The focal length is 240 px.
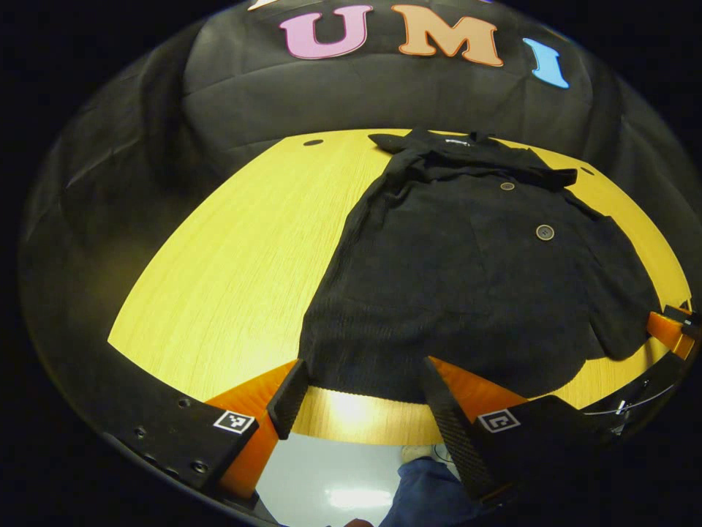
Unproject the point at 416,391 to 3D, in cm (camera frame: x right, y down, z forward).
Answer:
(4.0, 9.2, 12.2)

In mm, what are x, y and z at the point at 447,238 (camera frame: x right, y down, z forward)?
(92, -28, 205)

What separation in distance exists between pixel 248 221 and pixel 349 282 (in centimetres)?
17.5

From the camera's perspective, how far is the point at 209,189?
776 mm

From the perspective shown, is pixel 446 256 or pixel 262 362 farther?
pixel 446 256

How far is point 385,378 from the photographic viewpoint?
131mm

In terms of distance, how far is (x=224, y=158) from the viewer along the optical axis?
733 mm

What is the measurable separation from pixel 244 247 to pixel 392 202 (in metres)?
0.173

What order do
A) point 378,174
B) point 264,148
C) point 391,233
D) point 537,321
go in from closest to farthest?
point 537,321, point 391,233, point 378,174, point 264,148

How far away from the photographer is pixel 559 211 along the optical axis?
8.73 inches

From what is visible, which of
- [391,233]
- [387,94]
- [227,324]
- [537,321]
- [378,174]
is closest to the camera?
[537,321]

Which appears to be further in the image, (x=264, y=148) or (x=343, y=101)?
(x=264, y=148)

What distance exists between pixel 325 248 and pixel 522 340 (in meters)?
0.191

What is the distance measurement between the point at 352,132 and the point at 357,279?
54.8 cm

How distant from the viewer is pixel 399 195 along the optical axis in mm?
255

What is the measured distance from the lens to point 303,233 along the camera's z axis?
0.783ft

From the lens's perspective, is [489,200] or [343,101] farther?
[343,101]

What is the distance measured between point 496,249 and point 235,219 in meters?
0.309

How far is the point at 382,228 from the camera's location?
22.6cm

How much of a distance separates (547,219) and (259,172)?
481mm

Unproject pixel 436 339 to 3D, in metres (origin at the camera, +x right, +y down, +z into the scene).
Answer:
(0.058, 0.058, 0.141)

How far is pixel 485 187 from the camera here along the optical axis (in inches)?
10.22

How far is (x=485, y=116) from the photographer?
514 mm
